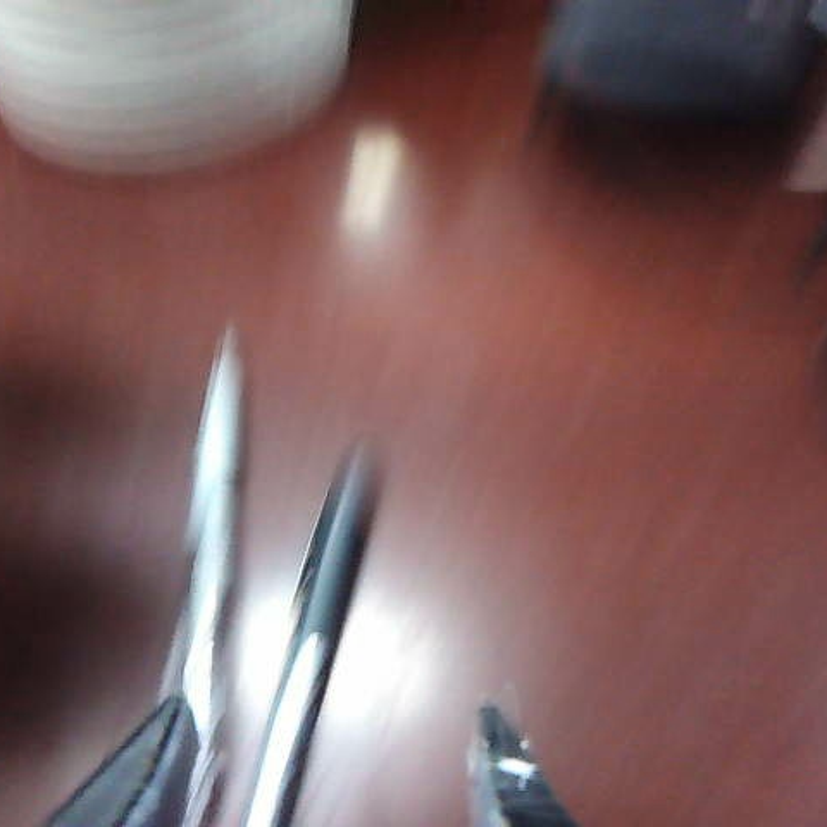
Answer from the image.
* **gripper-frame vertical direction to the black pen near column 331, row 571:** Down.
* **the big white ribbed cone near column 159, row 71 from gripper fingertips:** 0.288 meters.
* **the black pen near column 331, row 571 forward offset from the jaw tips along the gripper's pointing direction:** 0.105 meters.
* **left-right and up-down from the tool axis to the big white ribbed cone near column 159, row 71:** 0.092 meters left and 0.033 meters up.
